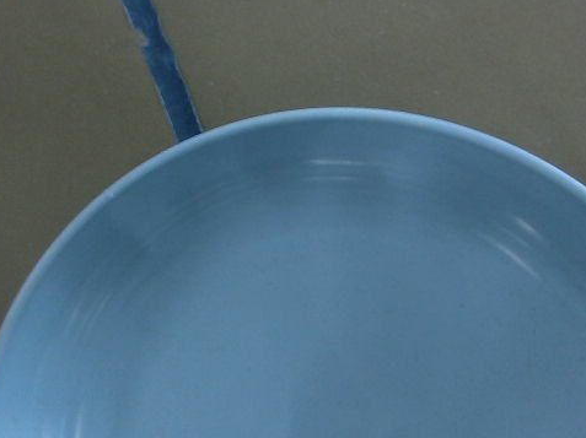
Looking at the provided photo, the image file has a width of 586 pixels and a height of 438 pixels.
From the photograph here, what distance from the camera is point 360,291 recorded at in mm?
166

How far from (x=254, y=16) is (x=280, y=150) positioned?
0.173 feet

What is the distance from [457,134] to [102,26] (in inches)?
4.84

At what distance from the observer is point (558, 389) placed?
0.16 metres

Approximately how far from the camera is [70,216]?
187mm

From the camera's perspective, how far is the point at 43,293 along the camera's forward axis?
162 millimetres

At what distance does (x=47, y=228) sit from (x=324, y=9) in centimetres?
11.6

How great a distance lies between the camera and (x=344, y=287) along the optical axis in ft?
0.55

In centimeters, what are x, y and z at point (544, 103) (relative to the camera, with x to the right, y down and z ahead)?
(7.4, -3.4, 16.8)

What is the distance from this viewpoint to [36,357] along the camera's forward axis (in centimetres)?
16.7

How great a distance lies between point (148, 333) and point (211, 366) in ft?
0.07

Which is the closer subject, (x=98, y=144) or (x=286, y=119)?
(x=286, y=119)

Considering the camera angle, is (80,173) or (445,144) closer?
(445,144)

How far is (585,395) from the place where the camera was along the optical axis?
15.5 centimetres

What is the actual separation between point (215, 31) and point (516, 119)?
0.10 meters

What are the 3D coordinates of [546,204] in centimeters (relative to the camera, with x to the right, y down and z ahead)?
(6.7, -0.4, 15.1)

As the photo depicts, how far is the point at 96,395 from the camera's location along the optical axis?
0.567 ft

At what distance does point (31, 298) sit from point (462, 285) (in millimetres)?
123

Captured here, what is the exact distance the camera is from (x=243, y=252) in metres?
0.17

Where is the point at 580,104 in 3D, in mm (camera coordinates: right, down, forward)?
(84, -33, 166)

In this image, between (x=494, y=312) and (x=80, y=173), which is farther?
(x=80, y=173)
